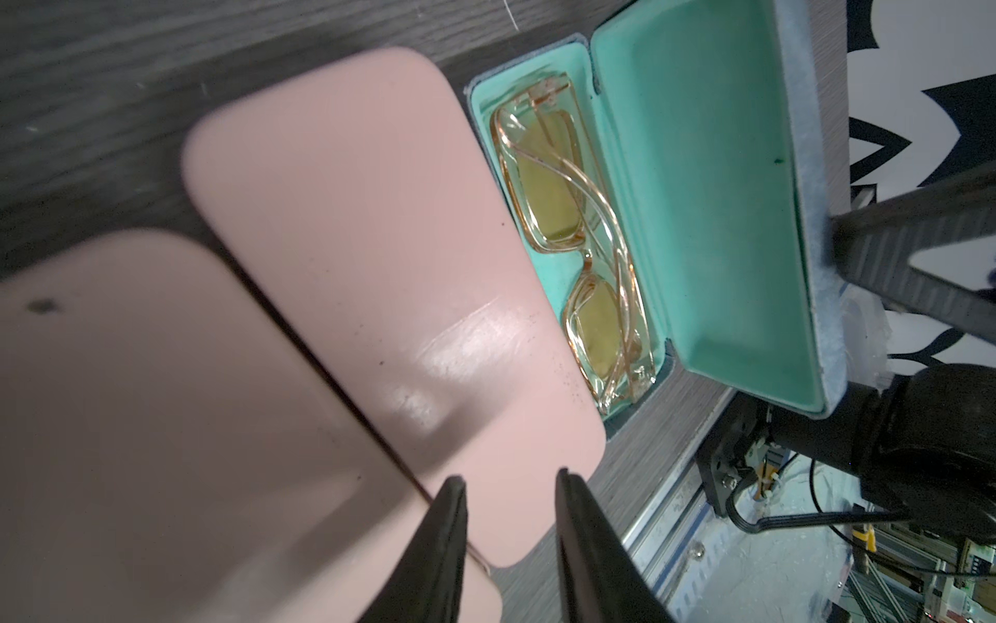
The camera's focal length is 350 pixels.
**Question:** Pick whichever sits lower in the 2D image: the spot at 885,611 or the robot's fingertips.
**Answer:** the spot at 885,611

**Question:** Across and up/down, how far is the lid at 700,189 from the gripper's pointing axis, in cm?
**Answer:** right by 7.8 and up by 6.2

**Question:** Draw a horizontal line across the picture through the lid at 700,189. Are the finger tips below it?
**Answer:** yes

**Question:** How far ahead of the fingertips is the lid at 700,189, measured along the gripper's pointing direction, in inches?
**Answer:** 3.2

